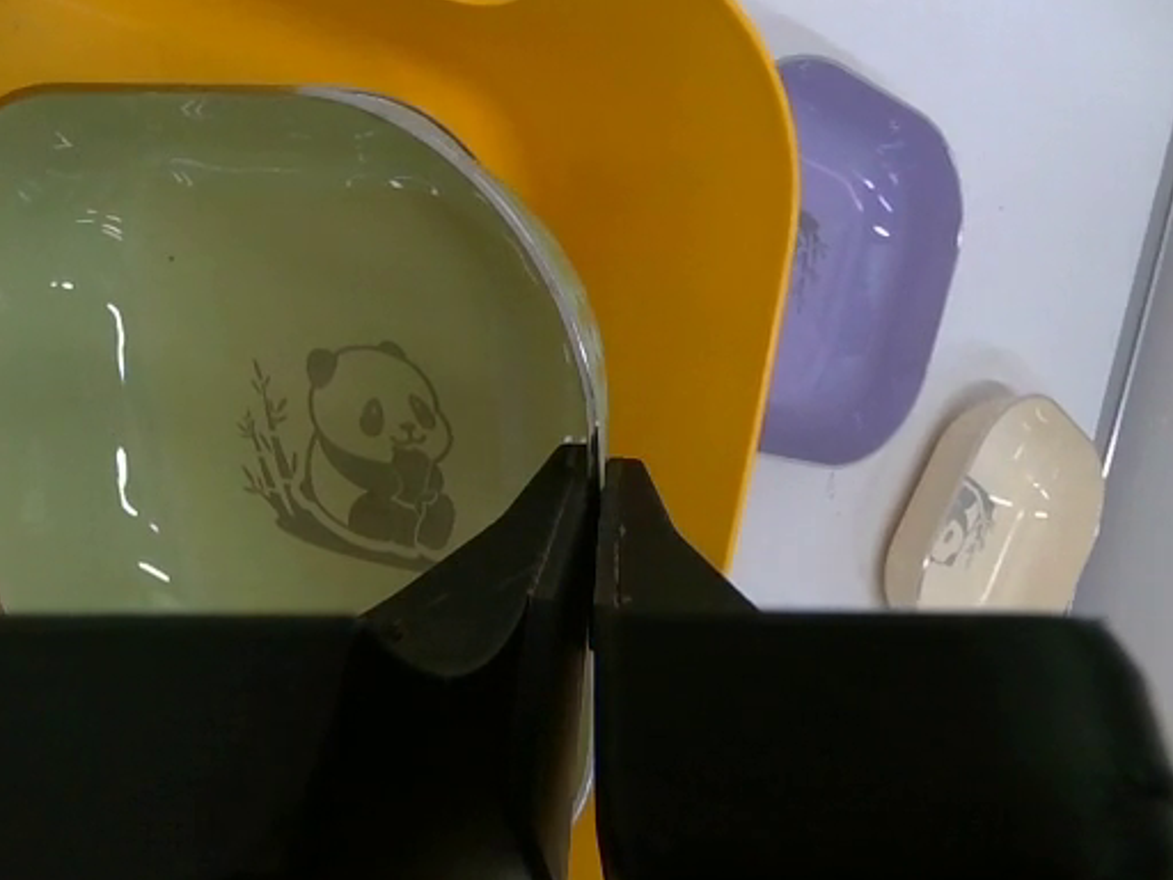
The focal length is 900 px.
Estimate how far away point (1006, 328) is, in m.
0.47
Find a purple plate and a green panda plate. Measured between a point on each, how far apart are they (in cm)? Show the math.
Purple plate: at (878, 179), depth ≈ 37.7 cm
Green panda plate: at (262, 349), depth ≈ 17.3 cm
Gap across the image ≈ 19.0 cm
Depth gap = 37.7 − 17.3 = 20.4 cm
Straight-line distance = √(gap across the image² + depth gap²) = √(19.0² + 20.4²) = 27.9 cm
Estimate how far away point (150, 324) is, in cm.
18.0
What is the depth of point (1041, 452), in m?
0.49
